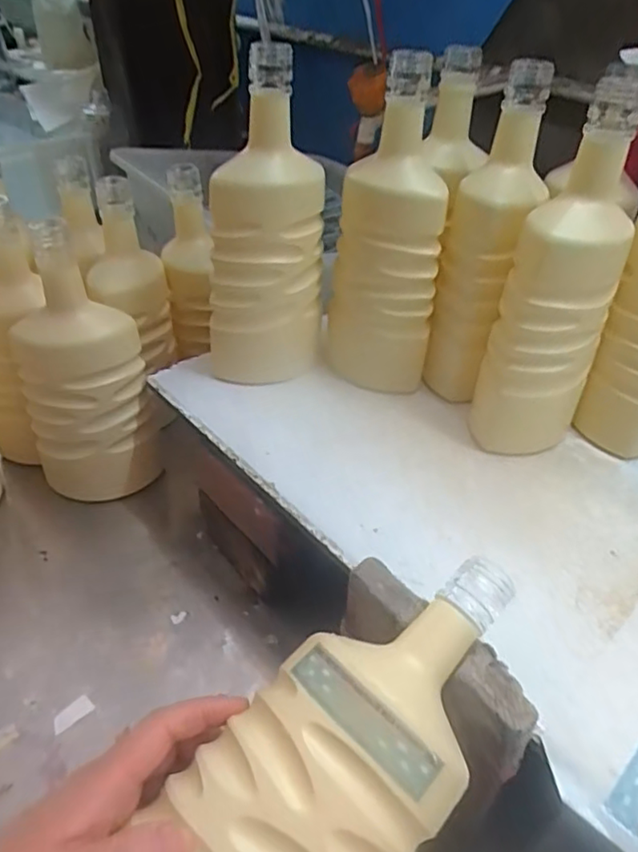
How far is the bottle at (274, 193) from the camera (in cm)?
49.1
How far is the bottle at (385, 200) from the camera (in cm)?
51.1
